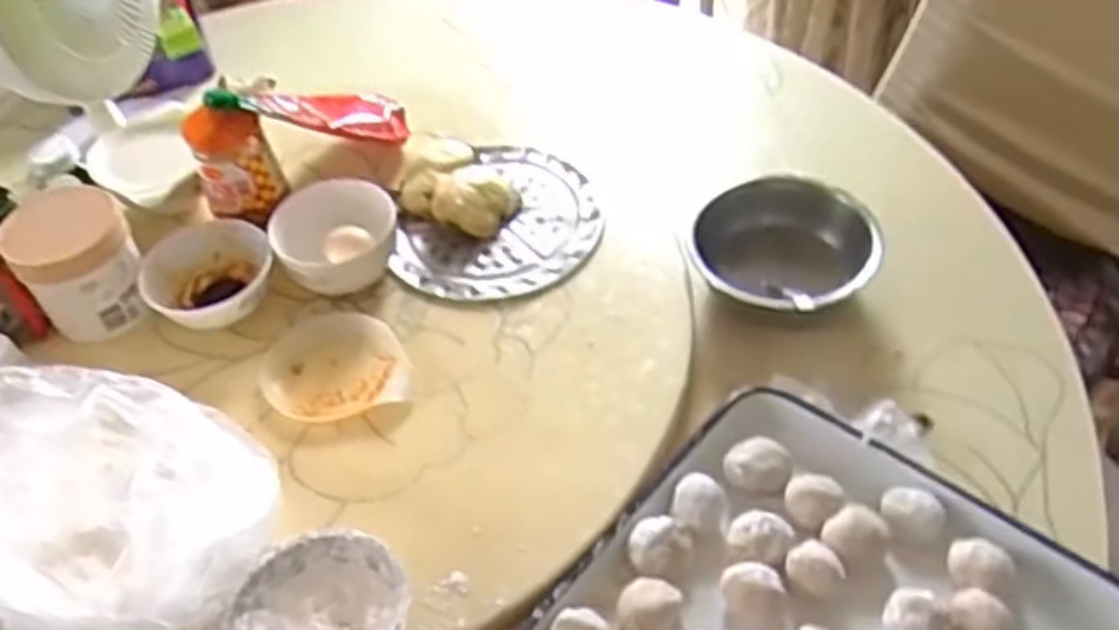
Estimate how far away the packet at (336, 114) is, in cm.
96.4
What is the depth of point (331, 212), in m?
0.845
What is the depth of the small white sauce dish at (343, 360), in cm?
82.7
